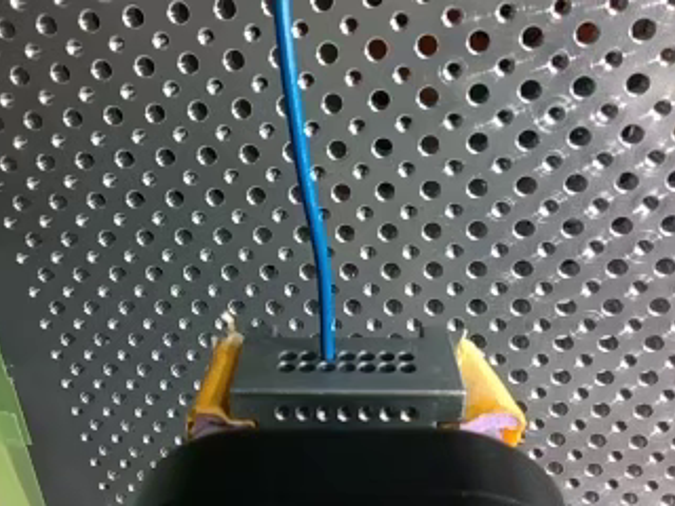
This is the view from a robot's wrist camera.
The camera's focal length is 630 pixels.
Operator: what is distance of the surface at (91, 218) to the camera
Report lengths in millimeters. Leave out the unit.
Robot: 314
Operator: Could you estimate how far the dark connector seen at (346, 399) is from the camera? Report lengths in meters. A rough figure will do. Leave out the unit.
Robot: 0.10
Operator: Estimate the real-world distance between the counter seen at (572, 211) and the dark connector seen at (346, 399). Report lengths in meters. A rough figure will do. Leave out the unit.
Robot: 0.20
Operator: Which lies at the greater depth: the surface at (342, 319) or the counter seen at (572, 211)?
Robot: surface at (342, 319)
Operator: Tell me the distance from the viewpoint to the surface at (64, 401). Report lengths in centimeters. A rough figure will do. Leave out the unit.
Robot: 37
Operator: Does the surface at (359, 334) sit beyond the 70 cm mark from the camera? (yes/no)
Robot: no
